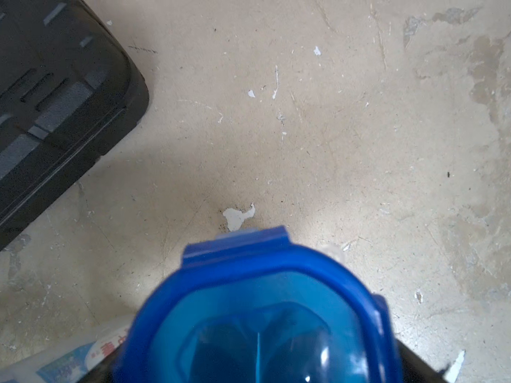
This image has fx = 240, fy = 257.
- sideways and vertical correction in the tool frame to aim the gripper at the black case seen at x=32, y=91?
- In the end effector's frame, pointing the fingers straight at the black case seen at x=32, y=91 calls for a shift of 16 centimetres to the left and 8 centimetres up.
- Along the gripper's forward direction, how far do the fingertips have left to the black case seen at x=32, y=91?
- I'd say 13 centimetres.
